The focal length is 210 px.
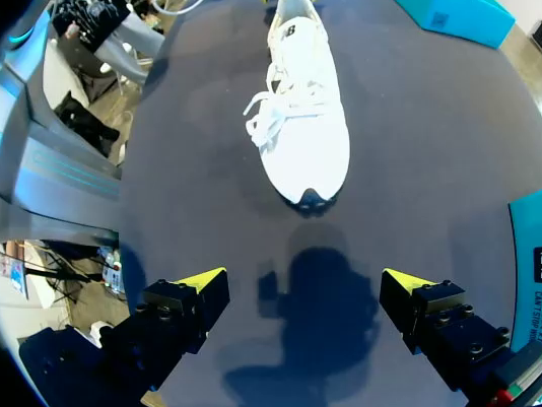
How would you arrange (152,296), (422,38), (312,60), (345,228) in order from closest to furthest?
(152,296), (312,60), (345,228), (422,38)

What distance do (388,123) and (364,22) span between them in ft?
0.882

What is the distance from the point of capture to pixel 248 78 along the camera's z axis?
0.305 m

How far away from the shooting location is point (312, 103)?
181 millimetres

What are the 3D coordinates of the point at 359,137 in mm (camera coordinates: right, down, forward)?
(112, -85, 247)

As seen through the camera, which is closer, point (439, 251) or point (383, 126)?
point (439, 251)

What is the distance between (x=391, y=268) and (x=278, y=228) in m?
0.141

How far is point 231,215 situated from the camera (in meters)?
0.264

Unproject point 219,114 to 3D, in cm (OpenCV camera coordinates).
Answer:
(-8.2, -13.4, 30.0)

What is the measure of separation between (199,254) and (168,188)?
10.9 cm

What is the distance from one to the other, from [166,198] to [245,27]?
0.382 meters

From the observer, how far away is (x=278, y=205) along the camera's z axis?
25.3 centimetres

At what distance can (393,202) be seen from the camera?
0.223 meters

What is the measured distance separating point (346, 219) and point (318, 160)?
0.277 feet

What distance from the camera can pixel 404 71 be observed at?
25.0cm

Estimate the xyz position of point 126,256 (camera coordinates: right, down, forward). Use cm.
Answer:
(-24.8, 8.9, 29.3)

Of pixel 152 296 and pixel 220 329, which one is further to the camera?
pixel 220 329

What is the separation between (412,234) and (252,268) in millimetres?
195

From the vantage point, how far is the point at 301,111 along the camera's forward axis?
0.599 feet

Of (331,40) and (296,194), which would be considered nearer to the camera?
(296,194)

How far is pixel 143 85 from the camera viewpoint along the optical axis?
37.9cm

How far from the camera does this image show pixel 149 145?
32.4 centimetres

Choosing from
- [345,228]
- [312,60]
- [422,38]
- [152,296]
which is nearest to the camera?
[152,296]
